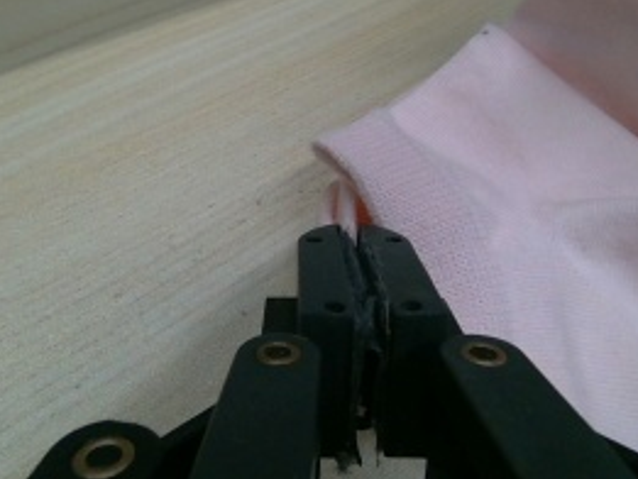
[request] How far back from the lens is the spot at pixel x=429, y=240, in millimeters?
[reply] 101
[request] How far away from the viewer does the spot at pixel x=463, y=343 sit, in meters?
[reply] 0.067
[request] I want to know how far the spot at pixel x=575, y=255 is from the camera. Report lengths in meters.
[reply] 0.111
